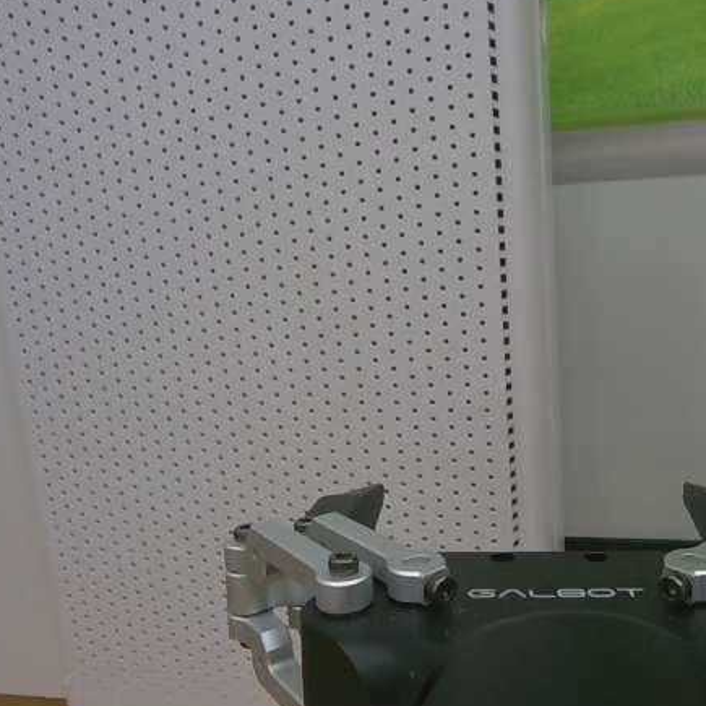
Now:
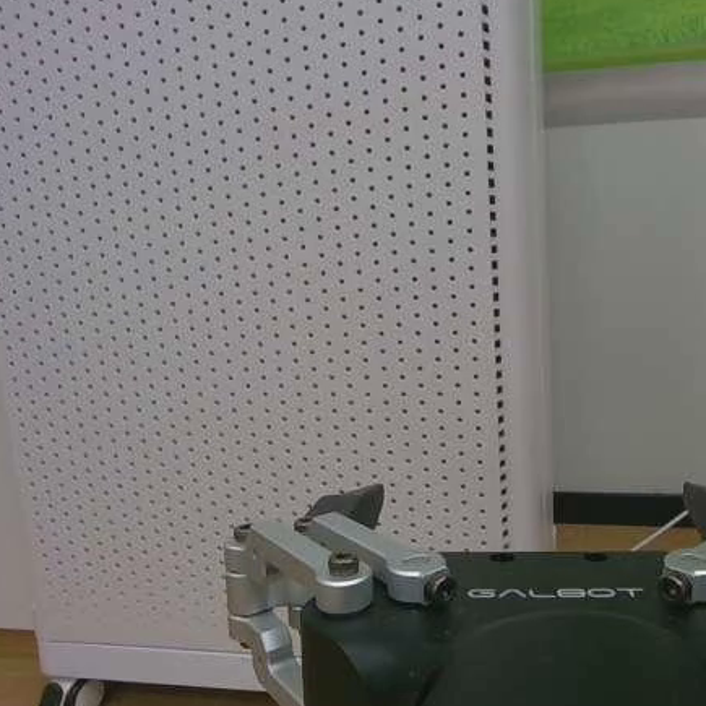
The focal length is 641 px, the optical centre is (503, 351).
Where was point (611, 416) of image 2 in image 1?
[619, 464]
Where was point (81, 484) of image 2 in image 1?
[111, 568]
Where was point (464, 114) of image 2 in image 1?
[478, 228]
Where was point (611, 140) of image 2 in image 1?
[618, 196]
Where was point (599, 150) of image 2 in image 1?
[607, 206]
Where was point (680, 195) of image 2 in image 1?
[687, 250]
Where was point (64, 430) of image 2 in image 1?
[93, 517]
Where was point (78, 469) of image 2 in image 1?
[108, 554]
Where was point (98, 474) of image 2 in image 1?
[126, 559]
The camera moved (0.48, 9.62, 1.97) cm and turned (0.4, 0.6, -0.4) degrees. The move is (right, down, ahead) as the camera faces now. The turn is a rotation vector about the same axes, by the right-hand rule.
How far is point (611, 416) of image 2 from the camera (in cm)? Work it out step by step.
Match in image 1: (619, 464)
Lens distortion: small
With the camera's turn undone = (619, 464) rotated by (-0.4, -0.6, 0.4) degrees = (611, 469)
Shift in y = 469 − 416 = 53 px
Pixels from centre = 469 − 351 = 118 px
Depth = (focal length × move down − pixels from centre × move ahead) ÷ shift = (641 × 9.62 − 118 × 1.97) ÷ 53 = (6166.42 − 232.46) ÷ 53 = 5933.96 ÷ 53 = 112.0 cm
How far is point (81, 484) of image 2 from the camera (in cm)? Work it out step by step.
Match in image 1: (111, 568)
Lens distortion: small
With the camera's turn undone = (111, 568) rotated by (-0.4, -0.6, 0.4) degrees = (99, 572)
Shift in y = 572 − 484 = 88 px
Pixels from centre = 572 − 351 = 221 px
Depth = (focal length × move down − pixels from centre × move ahead) ÷ shift = (641 × 9.62 − 221 × 1.97) ÷ 88 = (6166.42 − 435.37) ÷ 88 = 5731.05 ÷ 88 = 65.1 cm
